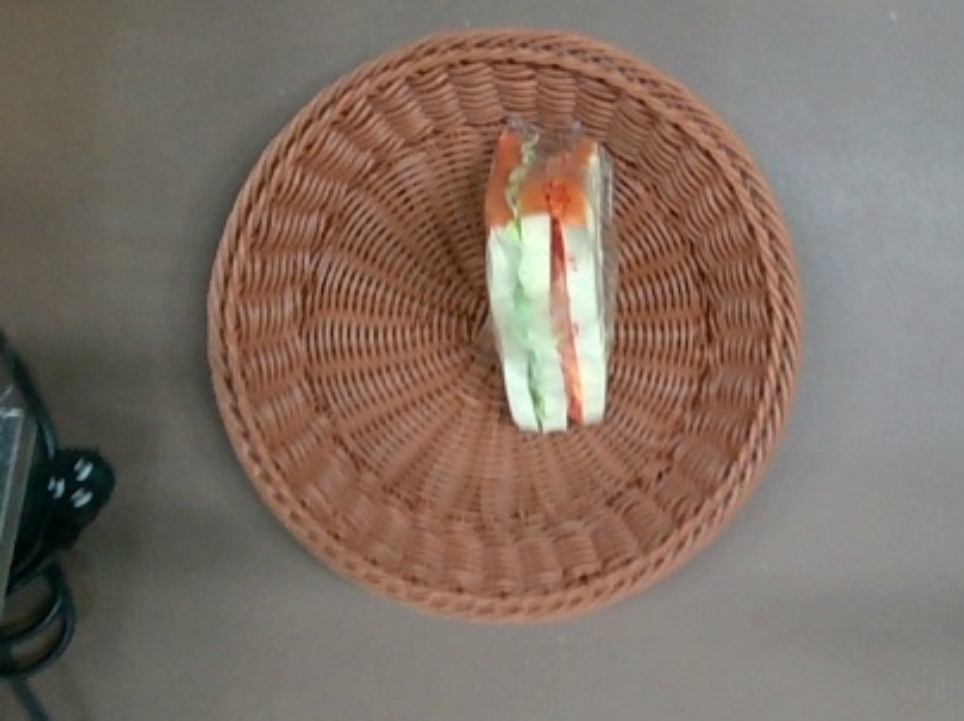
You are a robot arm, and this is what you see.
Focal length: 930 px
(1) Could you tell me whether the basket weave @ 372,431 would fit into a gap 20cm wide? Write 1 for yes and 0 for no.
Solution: 0
